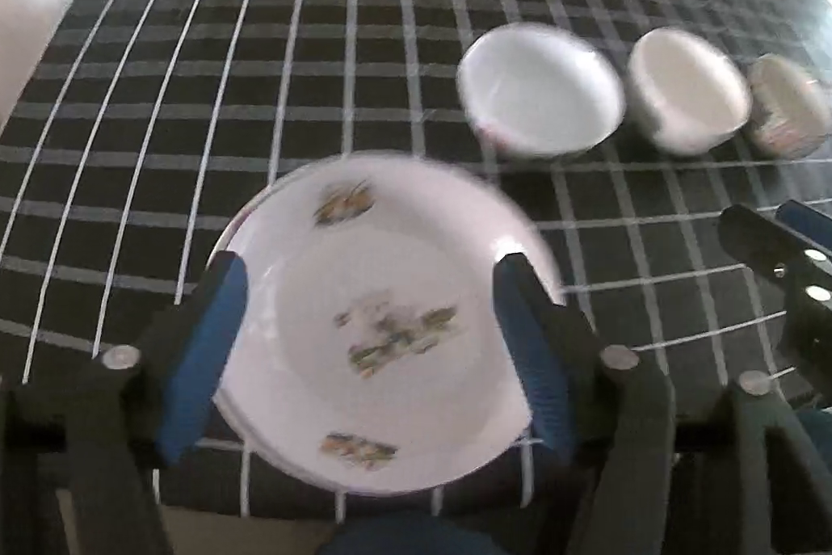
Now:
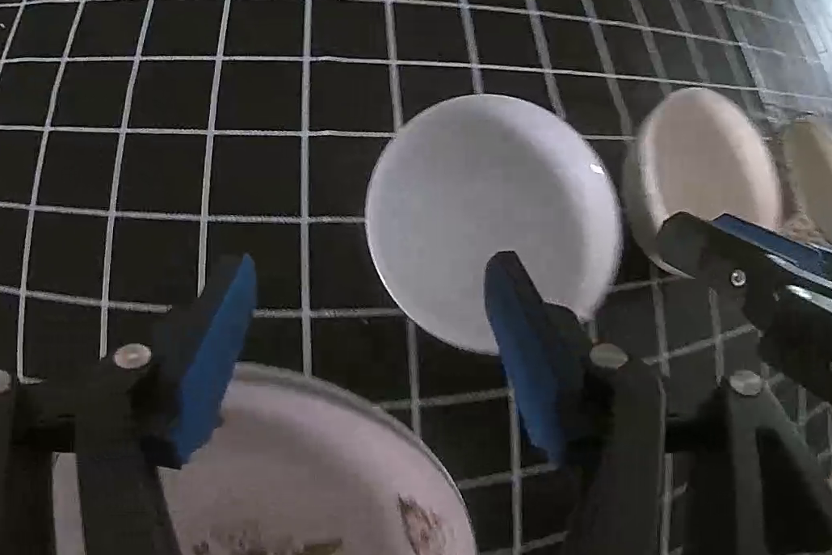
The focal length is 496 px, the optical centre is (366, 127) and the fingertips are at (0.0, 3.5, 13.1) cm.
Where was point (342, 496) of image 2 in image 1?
[452, 263]
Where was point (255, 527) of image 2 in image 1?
[388, 296]
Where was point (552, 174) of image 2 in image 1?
[571, 80]
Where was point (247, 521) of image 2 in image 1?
[381, 292]
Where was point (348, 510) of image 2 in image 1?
[459, 276]
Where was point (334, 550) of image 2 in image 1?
[450, 317]
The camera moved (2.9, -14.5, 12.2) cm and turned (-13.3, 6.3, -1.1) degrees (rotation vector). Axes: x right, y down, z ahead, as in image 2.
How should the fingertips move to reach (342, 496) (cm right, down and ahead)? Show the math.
In image 1: (452, 263)
Lens distortion: too large to triangulate
Depth by eye ≈ 17.4 cm
Right of the camera ≈ -1.1 cm
Down from the camera ≈ 16.3 cm
From the fingertips = (right, down, depth) - fingertips = (-1.1, 16.3, 17.4) - (0.0, 3.5, 13.1) = (-1.1, 12.8, 4.3) cm
Between the fingers? no
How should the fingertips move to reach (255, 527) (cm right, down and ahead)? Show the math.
In image 1: (388, 296)
Lens distortion: too large to triangulate
Depth by eye ≈ 16.1 cm
Right of the camera ≈ -4.9 cm
Down from the camera ≈ 17.6 cm
From the fingertips = (right, down, depth) - fingertips = (-4.9, 17.6, 16.1) - (0.0, 3.5, 13.1) = (-4.9, 14.1, 3.0) cm
Between the fingers? no
